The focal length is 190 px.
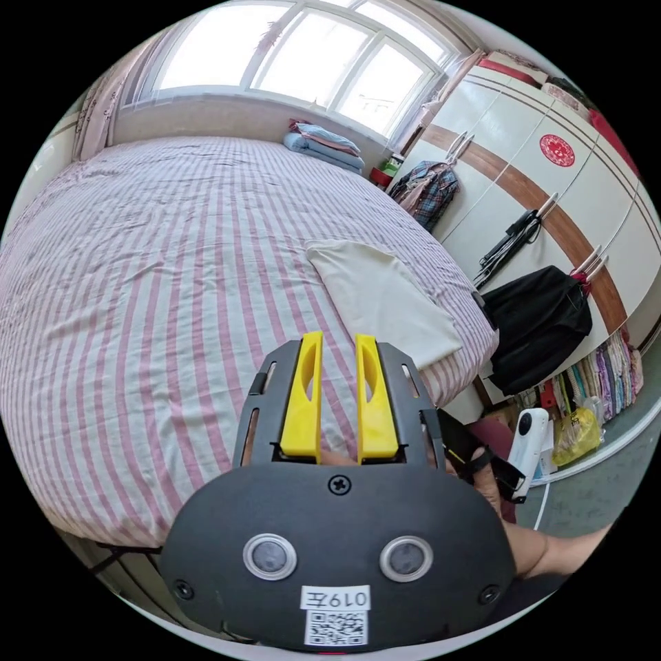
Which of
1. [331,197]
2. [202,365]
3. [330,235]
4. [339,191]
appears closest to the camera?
[202,365]

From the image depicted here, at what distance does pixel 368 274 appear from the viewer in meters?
0.528

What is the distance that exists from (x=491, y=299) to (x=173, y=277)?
2.167 metres

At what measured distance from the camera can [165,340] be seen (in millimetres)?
250

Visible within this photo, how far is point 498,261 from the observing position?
1403 millimetres

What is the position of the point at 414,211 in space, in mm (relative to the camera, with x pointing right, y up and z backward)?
(913, 1378, -1809)

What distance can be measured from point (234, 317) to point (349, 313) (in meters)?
0.236

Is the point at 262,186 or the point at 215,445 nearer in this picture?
the point at 215,445

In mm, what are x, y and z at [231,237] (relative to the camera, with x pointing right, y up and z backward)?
(-262, 248, -424)

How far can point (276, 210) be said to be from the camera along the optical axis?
0.584 m

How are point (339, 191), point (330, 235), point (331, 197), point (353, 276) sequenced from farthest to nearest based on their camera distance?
1. point (339, 191)
2. point (331, 197)
3. point (330, 235)
4. point (353, 276)

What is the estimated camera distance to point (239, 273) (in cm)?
38.0

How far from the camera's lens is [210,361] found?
0.267 m

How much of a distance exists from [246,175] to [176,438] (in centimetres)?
103.1

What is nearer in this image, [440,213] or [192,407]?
[192,407]

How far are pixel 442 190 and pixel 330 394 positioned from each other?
2.372m

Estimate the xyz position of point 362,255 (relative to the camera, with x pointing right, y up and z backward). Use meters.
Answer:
(0.091, 0.241, -0.559)

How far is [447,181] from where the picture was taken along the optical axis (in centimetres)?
148.0

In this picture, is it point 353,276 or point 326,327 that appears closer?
point 326,327

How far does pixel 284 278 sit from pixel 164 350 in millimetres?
287

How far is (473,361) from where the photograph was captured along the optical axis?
599 millimetres

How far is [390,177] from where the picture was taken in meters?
2.212

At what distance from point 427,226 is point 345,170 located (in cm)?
108.4
